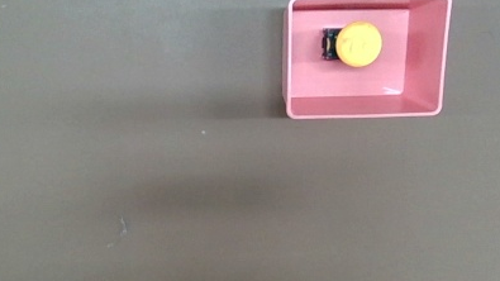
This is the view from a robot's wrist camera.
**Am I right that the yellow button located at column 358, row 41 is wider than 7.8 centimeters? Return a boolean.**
false

